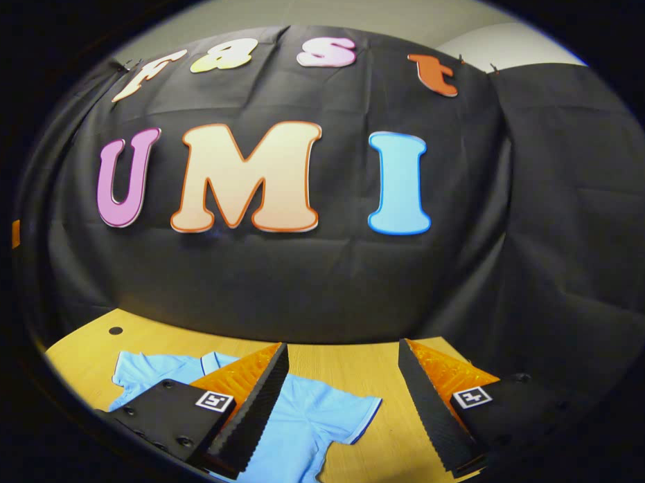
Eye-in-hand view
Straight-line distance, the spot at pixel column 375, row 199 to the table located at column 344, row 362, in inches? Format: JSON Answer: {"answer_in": 17.5}
